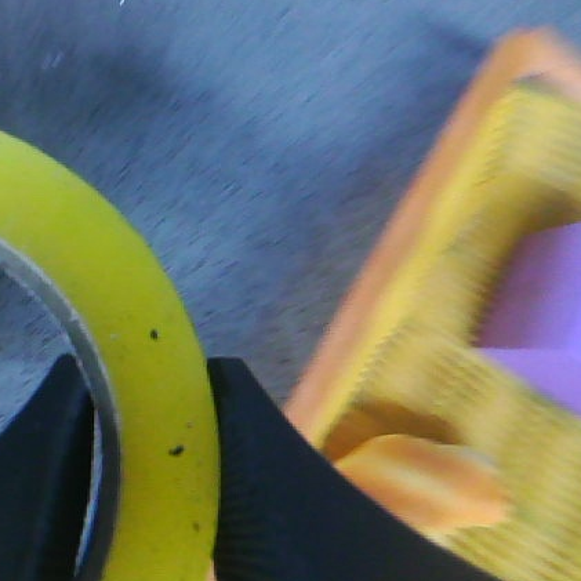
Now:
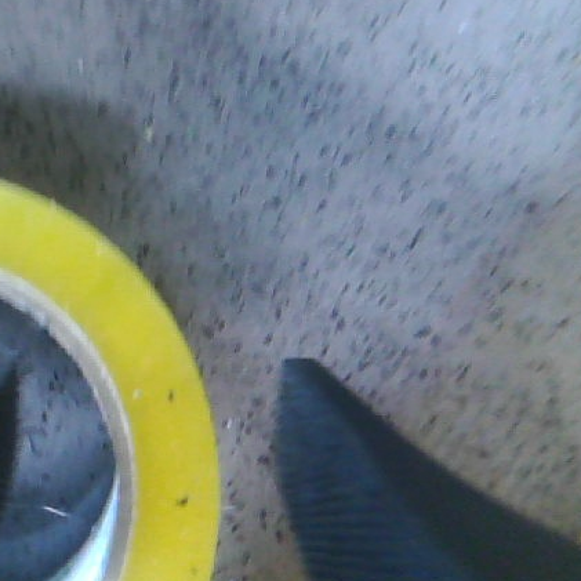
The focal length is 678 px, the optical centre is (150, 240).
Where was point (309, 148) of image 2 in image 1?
[138, 208]
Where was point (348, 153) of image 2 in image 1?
[160, 211]
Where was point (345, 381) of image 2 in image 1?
on the gripper
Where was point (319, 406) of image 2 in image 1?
on the gripper
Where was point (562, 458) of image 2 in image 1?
[285, 376]
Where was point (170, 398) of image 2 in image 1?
moved
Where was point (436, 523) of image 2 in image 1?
on the gripper
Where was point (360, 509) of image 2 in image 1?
on the gripper
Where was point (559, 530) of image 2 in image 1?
on the gripper
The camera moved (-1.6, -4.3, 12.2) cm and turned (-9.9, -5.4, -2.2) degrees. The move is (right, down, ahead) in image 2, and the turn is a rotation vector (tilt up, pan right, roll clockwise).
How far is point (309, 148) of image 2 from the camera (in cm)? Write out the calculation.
In image 1: (138, 208)
Lens distortion: small
Without the rotation = (138, 208) rotated by (9.9, 5.4, 2.2) degrees = (206, 89)
Parallax in x = 206 - 309 = -103 px
Pixels from centre = 206 - 150 = 56 px
Depth = (focal length * move right - pixels from centre * move ahead) / parallax = (678 * (-1.6) - 56 * 12.2) / (-103) = (-1084.8 - 683.2) / (-103) = -1768 / (-103) = 17.2 cm
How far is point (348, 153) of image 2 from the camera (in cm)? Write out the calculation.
In image 1: (160, 211)
Lens distortion: small
Without the rotation = (160, 211) rotated by (9.9, 5.4, 2.2) degrees = (229, 93)
Parallax in x = 229 - 348 = -119 px
Pixels from centre = 229 - 150 = 79 px
Depth = (focal length * move right - pixels from centre * move ahead) / parallax = (678 * (-1.6) - 79 * 12.2) / (-119) = (-1084.8 - 963.8) / (-119) = -2048.6 / (-119) = 17.2 cm
